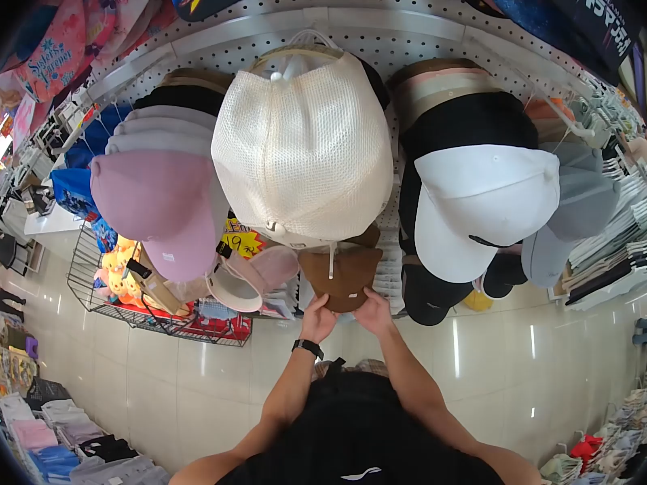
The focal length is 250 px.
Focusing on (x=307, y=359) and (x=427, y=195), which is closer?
(x=427, y=195)

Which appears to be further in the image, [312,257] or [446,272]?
[312,257]

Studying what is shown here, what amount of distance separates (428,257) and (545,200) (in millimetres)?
184

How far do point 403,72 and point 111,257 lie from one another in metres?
1.289

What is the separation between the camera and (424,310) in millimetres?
606

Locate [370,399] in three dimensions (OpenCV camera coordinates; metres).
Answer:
(0.092, 0.316, 0.423)

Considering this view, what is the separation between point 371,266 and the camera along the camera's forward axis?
571 mm

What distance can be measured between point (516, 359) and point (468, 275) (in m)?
2.143

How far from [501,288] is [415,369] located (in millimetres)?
343

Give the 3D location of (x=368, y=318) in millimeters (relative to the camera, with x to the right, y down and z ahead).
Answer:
(119, 201, 627)

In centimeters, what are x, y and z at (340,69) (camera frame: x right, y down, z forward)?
(1.0, -11.6, 13.7)

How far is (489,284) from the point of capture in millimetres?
575

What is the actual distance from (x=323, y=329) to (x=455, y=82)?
1.979 ft

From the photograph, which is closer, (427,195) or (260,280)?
(427,195)

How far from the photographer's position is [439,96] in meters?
0.242

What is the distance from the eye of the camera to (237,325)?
150.0 cm

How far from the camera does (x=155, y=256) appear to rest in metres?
0.335

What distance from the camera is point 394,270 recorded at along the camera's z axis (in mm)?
828

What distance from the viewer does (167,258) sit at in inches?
12.68

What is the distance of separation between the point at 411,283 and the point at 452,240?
342 millimetres

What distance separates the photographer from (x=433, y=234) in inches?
11.87
